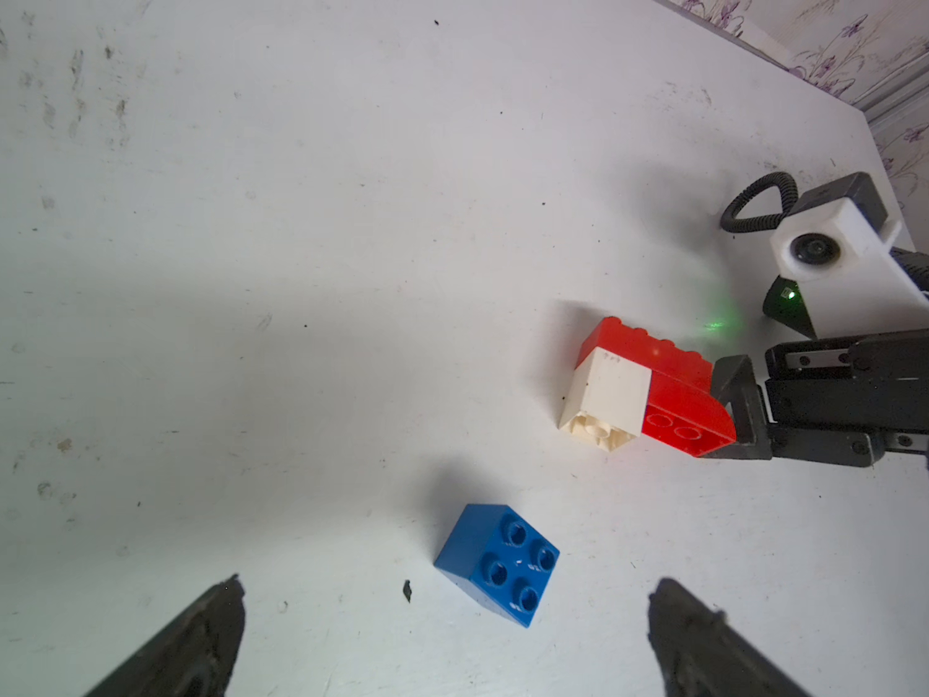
- In the unaltered camera image, is the white brick at (604,402) to the right or left of the gripper?
= right
- Which side edge of the image is the white brick at (604,402) not close to, right or left?
= left
